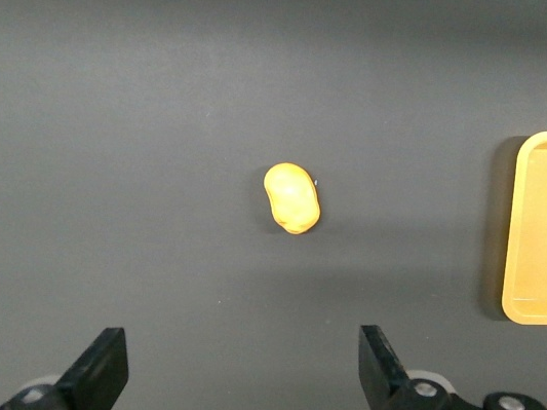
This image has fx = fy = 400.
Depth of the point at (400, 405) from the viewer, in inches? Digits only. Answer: 4.0
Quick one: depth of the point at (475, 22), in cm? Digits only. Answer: 51.5
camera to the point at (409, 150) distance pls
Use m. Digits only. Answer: 0.543
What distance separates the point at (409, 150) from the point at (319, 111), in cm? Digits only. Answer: 13.4
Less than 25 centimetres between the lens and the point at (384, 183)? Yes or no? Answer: no
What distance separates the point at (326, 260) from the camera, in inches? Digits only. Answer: 22.4
